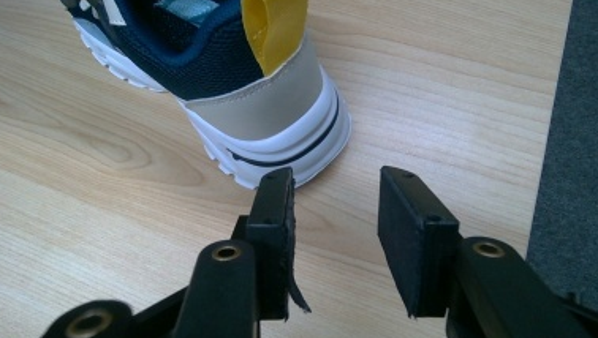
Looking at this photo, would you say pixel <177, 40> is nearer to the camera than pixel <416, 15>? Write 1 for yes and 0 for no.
1

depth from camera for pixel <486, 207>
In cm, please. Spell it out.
eighteen centimetres

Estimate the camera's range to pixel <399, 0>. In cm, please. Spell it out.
twenty-three centimetres

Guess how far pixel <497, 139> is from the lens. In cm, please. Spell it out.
twenty centimetres

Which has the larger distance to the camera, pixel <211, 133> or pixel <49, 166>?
pixel <49, 166>

